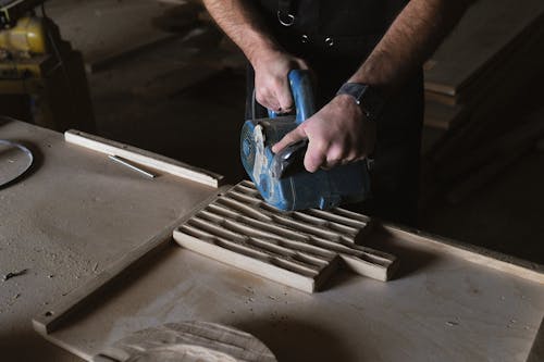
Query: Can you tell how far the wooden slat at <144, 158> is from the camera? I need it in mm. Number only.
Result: 1590
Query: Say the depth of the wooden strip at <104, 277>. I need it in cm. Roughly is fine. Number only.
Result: 128
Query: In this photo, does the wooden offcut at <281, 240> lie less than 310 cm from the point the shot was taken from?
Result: Yes.
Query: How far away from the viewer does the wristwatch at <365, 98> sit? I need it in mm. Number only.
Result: 1392
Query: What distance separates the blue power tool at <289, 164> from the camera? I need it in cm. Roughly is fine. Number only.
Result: 133
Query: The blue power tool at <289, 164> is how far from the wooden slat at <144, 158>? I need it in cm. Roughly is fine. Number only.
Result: 37
